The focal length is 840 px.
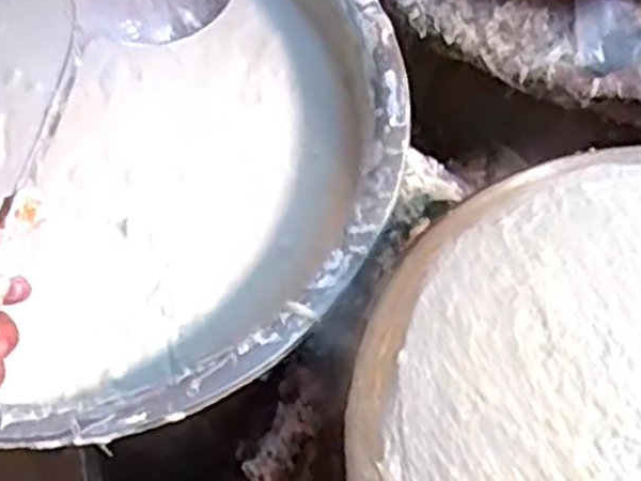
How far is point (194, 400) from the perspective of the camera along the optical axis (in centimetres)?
52.8

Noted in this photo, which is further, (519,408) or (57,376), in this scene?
(57,376)

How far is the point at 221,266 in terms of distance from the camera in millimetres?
642

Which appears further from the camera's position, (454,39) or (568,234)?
(454,39)

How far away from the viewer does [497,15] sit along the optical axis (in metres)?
0.723

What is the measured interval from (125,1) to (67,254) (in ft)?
0.771

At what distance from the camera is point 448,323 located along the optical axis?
504 mm

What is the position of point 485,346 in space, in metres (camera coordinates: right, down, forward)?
(0.093, 0.061, 0.491)

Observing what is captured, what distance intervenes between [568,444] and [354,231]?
0.201 metres

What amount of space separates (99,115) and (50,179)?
0.220ft

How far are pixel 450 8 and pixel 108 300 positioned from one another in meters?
0.383

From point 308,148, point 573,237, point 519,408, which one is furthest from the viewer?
point 308,148

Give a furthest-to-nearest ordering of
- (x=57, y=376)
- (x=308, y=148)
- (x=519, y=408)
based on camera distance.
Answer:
(x=308, y=148) > (x=57, y=376) > (x=519, y=408)

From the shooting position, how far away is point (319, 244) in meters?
0.613

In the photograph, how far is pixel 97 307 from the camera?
0.623 metres

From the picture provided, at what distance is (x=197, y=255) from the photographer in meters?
0.657

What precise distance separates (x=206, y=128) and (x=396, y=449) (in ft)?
1.097

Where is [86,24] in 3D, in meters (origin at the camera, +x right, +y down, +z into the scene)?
(-0.136, -0.125, 0.473)

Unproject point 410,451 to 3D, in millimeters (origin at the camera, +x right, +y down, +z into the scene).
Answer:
(49, 117, 470)

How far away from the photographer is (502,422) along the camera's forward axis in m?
0.470

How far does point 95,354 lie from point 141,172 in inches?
6.32

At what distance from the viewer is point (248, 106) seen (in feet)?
2.290
